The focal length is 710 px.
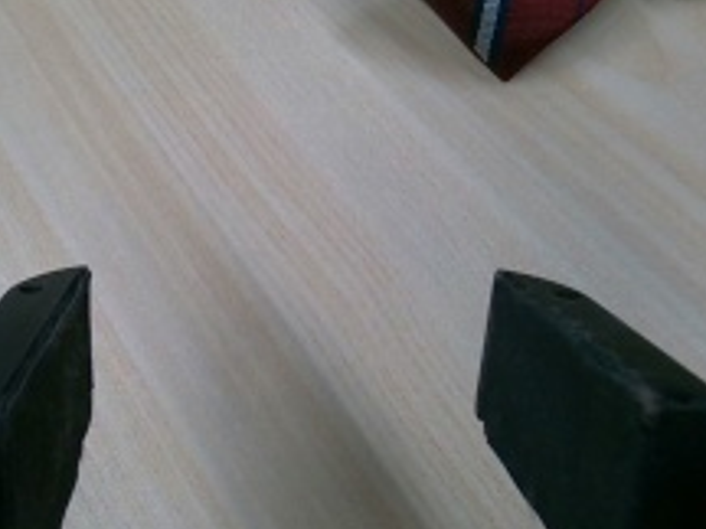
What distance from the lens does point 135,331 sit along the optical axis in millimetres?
151

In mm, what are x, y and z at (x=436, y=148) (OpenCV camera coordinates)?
(18, -26, 166)

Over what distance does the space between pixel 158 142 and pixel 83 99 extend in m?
0.02

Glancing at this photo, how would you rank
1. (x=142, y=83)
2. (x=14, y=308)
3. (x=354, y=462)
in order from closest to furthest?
(x=14, y=308) → (x=354, y=462) → (x=142, y=83)

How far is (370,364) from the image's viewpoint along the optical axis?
0.495ft

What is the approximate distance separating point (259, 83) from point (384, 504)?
9.9 cm

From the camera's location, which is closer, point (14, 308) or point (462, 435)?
point (14, 308)

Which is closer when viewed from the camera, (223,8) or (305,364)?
(305,364)

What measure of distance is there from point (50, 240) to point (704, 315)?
14.0cm

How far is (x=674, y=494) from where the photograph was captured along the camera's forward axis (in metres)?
0.07

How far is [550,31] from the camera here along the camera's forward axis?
0.543 ft

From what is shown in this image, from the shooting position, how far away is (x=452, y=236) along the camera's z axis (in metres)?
0.16

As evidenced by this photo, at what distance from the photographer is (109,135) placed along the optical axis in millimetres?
165

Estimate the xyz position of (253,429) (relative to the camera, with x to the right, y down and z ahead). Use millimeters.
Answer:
(-21, 34, 146)

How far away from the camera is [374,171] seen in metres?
0.16

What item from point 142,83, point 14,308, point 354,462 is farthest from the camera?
point 142,83

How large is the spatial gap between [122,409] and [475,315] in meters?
0.08

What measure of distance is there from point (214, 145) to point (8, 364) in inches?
4.11

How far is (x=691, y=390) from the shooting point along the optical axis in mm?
73

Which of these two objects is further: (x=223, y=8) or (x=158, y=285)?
(x=223, y=8)

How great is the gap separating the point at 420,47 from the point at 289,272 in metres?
0.06

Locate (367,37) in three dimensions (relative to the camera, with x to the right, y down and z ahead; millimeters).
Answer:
(3, -55, 175)

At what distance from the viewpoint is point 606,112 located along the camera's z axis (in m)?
0.17
